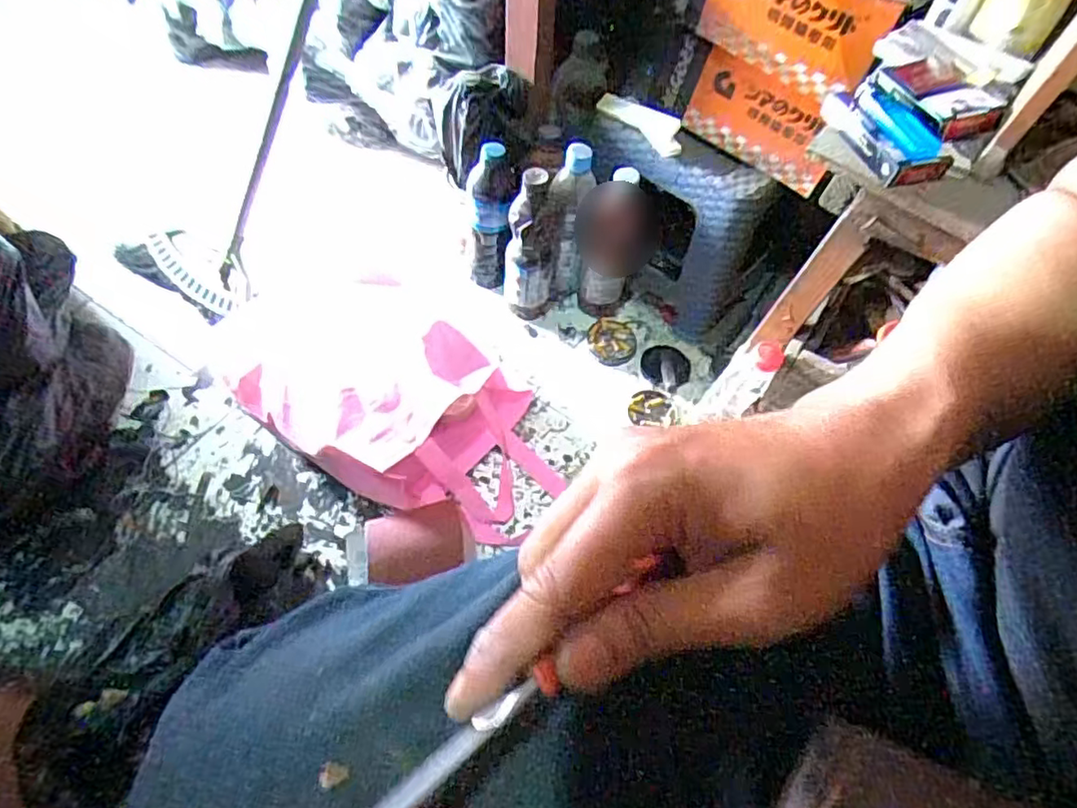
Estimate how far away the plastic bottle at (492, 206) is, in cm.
89.4
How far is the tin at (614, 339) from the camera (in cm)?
91.1
